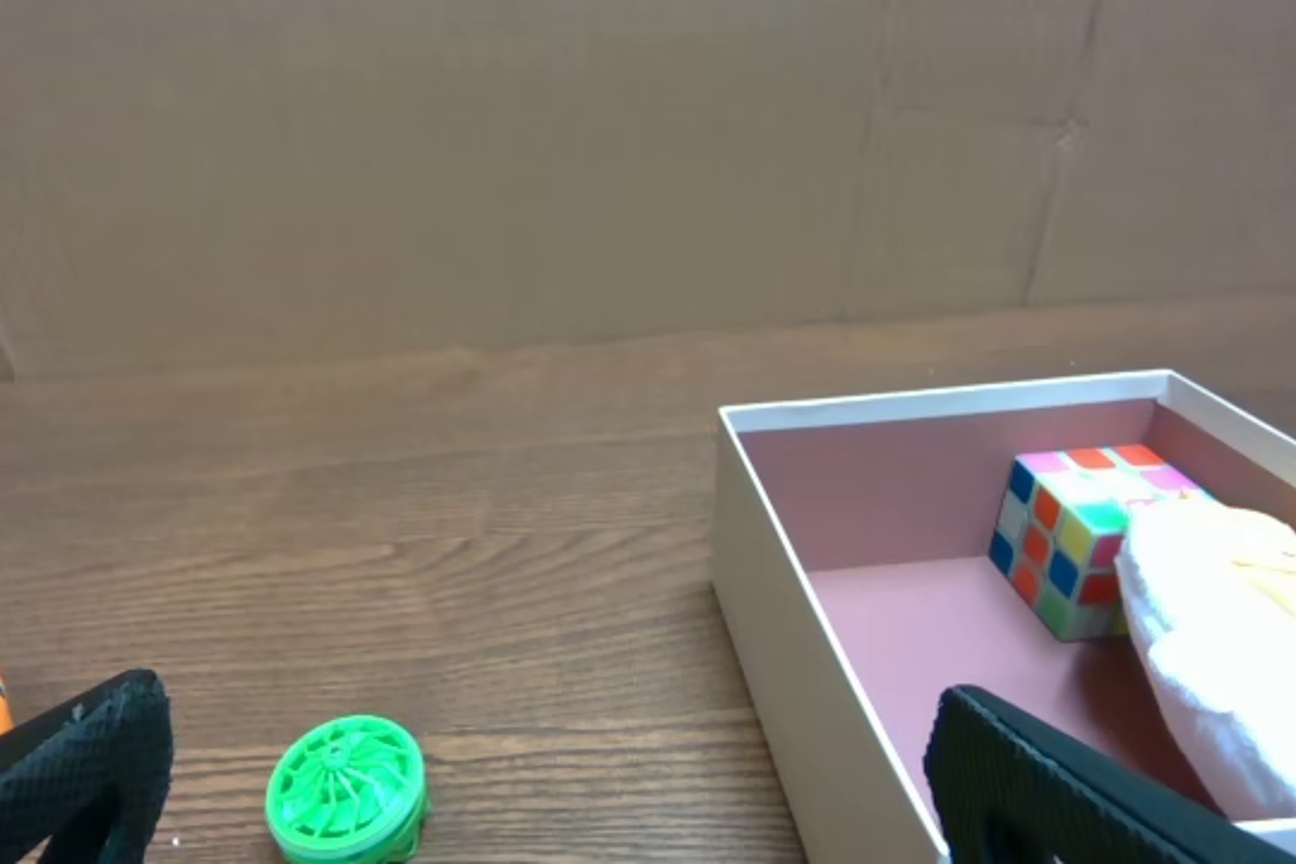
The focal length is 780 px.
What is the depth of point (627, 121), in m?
0.53
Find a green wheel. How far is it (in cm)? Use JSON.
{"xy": [346, 802], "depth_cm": 24.8}
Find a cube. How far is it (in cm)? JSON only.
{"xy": [1076, 488], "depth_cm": 31.0}
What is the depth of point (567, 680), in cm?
31.6
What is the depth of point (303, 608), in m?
0.36
